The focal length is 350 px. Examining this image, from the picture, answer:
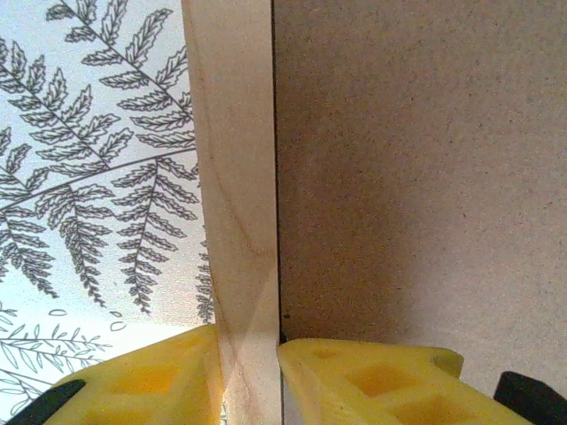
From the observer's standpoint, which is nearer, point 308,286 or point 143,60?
point 143,60

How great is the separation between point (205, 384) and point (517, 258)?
87mm

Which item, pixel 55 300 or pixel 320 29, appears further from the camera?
pixel 55 300

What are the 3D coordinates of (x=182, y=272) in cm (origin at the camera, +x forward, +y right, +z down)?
(9.3, -2.8, 1.6)

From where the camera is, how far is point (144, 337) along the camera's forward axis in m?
0.10

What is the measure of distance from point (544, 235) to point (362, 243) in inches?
1.93

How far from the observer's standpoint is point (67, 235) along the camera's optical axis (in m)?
0.09

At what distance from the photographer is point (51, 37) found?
0.07 metres

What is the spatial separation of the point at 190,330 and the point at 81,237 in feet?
0.12

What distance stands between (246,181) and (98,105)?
3.8cm

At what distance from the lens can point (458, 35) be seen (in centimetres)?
7.4

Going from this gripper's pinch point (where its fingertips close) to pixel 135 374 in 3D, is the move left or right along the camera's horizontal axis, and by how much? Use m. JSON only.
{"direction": "left", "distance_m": 0.033}

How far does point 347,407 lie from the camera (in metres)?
0.06

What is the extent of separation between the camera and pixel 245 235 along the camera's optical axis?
8.2 centimetres

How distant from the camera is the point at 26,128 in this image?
79mm

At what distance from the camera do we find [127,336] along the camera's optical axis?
101 mm

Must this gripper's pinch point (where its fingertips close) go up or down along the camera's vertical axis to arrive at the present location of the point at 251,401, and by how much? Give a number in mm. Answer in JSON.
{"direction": "down", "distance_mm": 19}

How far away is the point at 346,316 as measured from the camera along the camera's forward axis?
0.10m

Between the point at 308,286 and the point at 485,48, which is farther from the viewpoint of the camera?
the point at 308,286

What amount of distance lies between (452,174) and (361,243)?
1.11 inches

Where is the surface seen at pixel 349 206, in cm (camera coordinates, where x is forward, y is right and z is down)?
(8.8, 1.6, -0.2)

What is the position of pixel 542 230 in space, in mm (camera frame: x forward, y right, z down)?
(91, 69, 5)

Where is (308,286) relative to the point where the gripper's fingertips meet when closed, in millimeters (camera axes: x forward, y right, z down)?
(2, 4, -14)

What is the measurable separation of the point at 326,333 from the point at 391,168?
0.169 ft

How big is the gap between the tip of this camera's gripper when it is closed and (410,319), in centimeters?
3.6
